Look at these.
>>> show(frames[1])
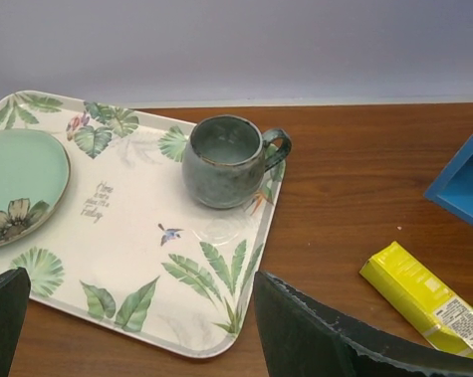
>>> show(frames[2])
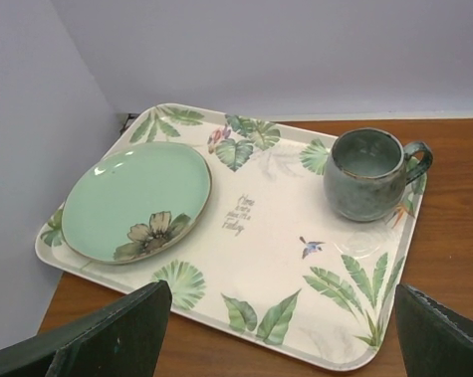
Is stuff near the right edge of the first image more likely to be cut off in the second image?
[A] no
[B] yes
[B] yes
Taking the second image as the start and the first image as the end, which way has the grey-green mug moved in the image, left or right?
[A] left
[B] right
[A] left
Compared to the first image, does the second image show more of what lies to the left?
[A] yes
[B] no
[A] yes
